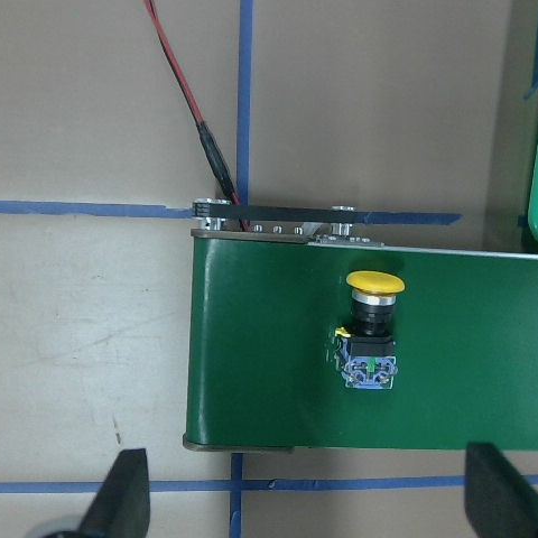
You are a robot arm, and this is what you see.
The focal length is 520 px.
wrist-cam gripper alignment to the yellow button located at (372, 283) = 63 mm to the right / 26 mm up.
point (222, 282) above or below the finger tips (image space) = Above.
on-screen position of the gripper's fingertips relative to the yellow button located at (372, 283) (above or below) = Below.
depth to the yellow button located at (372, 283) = 360 mm.
